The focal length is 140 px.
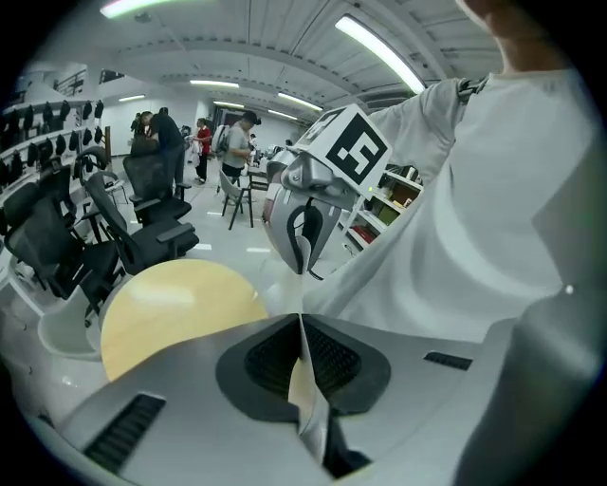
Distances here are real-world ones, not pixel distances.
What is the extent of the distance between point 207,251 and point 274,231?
5.673 feet

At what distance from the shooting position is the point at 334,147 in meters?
0.112

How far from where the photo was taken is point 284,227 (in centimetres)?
14.7

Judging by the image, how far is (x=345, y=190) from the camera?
0.159 metres

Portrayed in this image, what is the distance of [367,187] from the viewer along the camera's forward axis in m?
0.142

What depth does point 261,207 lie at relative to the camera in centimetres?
269.8

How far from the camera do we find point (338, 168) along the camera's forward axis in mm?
125

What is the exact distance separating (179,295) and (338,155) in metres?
0.606

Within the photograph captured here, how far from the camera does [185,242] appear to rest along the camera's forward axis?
929mm

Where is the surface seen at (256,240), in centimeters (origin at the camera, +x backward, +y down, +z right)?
(-192.9, -3.9, -62.2)

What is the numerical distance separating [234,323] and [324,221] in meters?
0.452

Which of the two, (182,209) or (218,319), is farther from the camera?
(182,209)

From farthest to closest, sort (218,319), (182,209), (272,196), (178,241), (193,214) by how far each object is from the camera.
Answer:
1. (193,214)
2. (182,209)
3. (178,241)
4. (218,319)
5. (272,196)

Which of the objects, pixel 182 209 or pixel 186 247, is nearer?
pixel 186 247

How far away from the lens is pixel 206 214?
2009mm

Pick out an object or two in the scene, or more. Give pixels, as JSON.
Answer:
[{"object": "round wooden table", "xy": [171, 312]}, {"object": "pale tablecloth", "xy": [304, 389]}]

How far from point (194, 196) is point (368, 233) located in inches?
137.00

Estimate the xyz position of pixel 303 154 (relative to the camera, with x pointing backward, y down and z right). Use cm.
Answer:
(-12.3, -8.5, 0.2)
